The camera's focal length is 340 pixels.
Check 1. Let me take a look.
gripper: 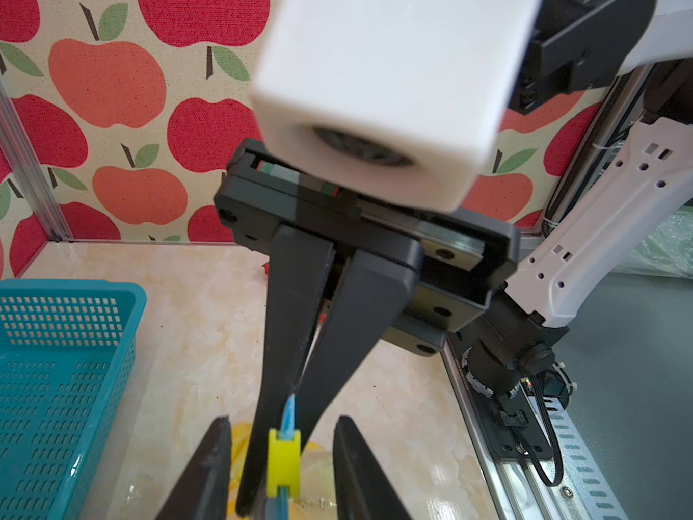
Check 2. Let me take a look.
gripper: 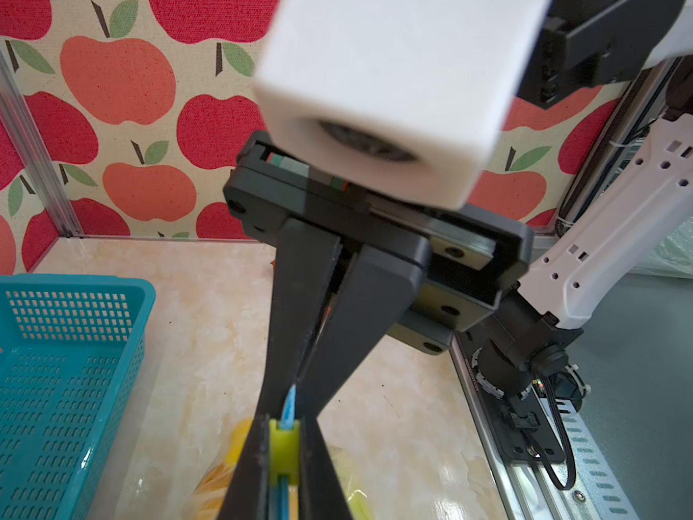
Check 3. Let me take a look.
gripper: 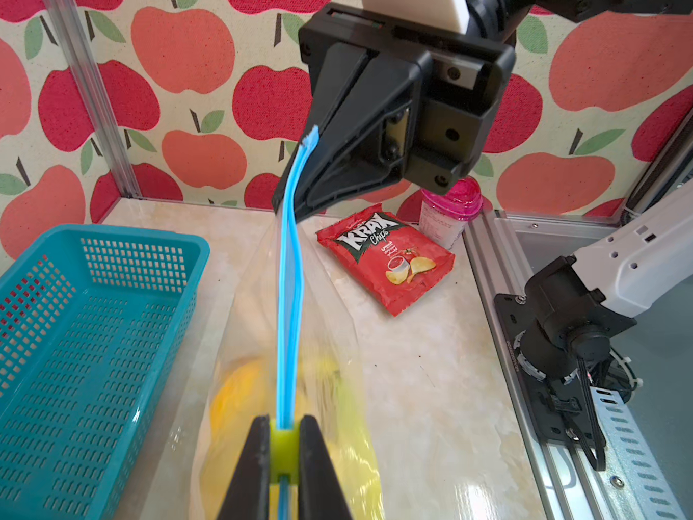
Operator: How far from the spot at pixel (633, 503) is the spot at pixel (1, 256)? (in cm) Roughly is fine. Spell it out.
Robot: Eighty-six centimetres
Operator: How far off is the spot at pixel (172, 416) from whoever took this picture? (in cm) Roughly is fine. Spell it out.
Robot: Forty-one centimetres
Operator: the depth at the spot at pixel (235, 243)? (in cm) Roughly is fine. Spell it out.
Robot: Sixty-two centimetres
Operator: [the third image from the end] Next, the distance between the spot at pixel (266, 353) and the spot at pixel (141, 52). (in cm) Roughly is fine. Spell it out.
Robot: Fifty-eight centimetres
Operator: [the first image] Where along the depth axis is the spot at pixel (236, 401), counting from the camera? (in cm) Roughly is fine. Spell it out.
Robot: Forty-four centimetres
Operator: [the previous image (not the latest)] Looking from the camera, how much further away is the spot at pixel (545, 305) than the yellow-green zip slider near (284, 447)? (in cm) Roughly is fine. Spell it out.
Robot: Thirty-two centimetres
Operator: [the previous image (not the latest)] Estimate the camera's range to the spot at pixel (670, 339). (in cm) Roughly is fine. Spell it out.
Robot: Sixty-three centimetres
